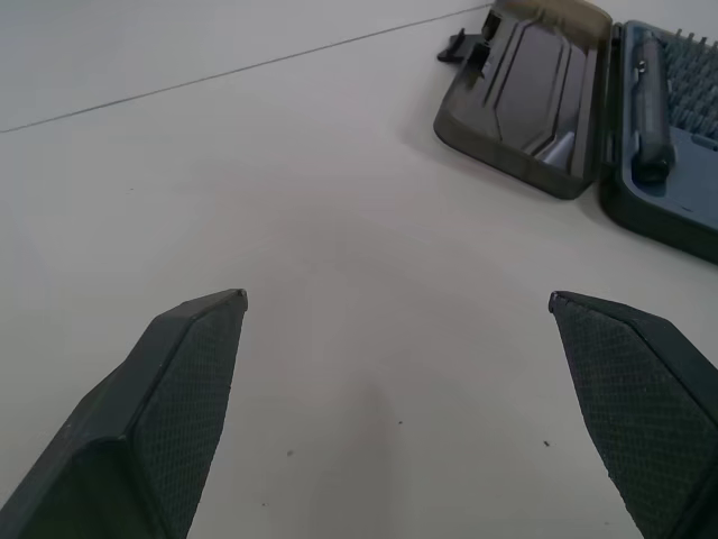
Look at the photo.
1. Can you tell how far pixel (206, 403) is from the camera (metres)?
0.076 metres
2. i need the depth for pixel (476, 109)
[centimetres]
23.3 centimetres
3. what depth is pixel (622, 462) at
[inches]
2.9 inches
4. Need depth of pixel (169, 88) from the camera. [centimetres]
22.1 centimetres
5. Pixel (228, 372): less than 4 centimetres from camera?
No
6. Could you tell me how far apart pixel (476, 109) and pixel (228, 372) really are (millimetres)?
200 millimetres
